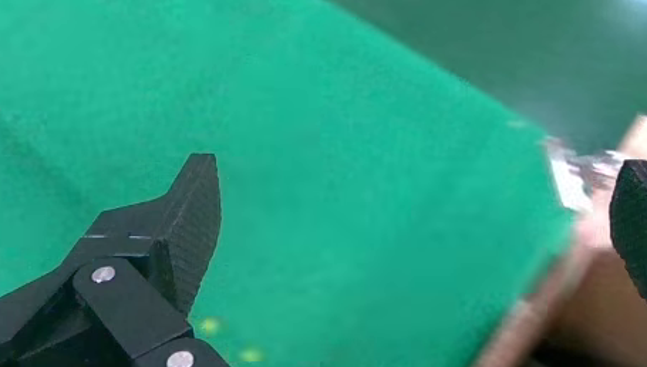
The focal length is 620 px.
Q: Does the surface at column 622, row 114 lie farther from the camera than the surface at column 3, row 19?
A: No
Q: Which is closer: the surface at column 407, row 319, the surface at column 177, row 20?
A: The surface at column 407, row 319
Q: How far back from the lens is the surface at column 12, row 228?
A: 64.1 cm
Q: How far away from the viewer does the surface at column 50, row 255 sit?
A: 61.8 cm
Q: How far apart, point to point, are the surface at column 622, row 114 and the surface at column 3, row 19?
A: 72.2 cm
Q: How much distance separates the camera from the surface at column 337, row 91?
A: 61.6 cm
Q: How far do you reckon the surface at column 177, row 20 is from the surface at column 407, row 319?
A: 42.2 cm
